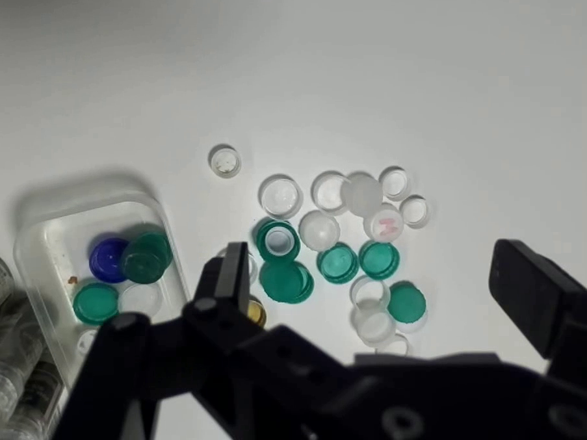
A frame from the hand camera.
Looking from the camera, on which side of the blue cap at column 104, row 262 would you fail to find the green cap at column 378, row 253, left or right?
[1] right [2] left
2
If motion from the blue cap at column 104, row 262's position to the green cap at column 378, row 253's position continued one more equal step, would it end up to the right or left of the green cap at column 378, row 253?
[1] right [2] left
1
